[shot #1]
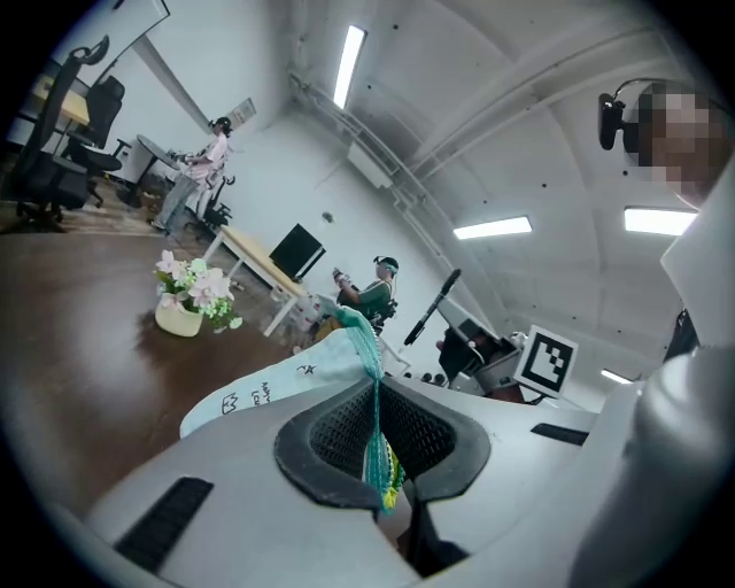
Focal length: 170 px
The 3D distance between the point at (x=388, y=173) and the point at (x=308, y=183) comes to 1.55 m.
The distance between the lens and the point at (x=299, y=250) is 1.69 m.
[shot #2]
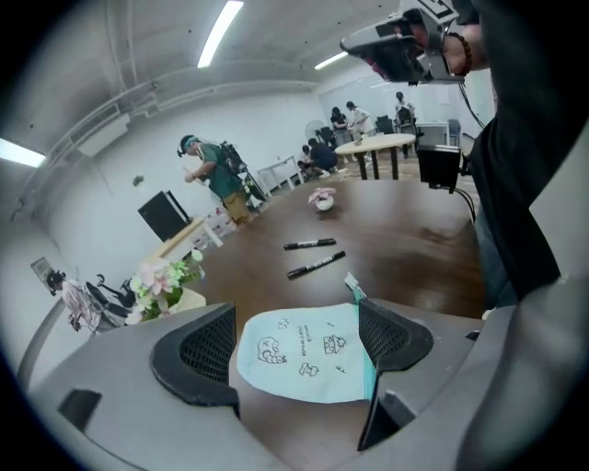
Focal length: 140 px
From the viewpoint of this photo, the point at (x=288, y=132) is 3.65 m away.
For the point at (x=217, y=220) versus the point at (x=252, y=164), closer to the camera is the point at (x=217, y=220).
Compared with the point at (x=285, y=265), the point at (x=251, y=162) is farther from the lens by 2.82 m.
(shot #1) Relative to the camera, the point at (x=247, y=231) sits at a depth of 2.76 m.
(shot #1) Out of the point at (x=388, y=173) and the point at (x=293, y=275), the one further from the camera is the point at (x=388, y=173).
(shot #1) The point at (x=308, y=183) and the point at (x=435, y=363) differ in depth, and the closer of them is the point at (x=308, y=183).
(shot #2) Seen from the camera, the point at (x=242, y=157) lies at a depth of 2.99 m.
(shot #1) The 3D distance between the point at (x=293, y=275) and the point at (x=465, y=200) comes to 3.19 m.
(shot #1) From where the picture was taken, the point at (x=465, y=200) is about 2.81 m away.
